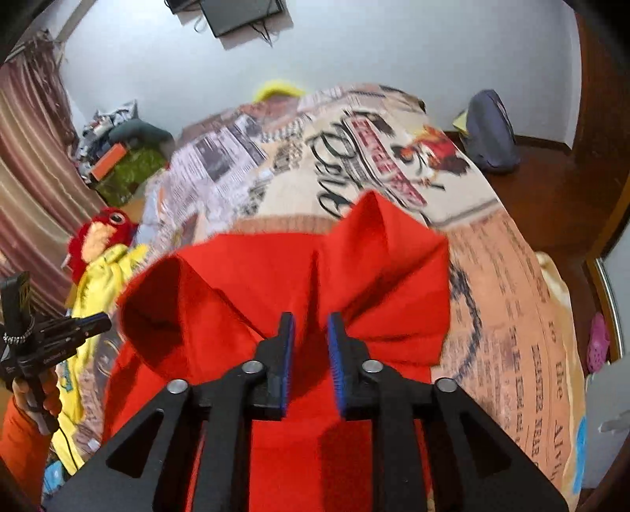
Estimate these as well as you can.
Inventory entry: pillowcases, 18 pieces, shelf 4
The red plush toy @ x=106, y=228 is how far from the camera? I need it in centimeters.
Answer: 57.1 centimeters
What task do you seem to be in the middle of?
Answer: I seem to be handling or folding laundry on a bed.
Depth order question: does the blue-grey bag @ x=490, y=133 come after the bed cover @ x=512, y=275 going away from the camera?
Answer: yes
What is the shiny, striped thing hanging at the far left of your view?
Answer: It looks like a curtain.
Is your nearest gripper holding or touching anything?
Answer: Its jaws are open with nothing gripped between them, though they are right over a piece of red fabric and may be touching it.
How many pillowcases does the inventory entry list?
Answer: The entry lists 18 pieces.
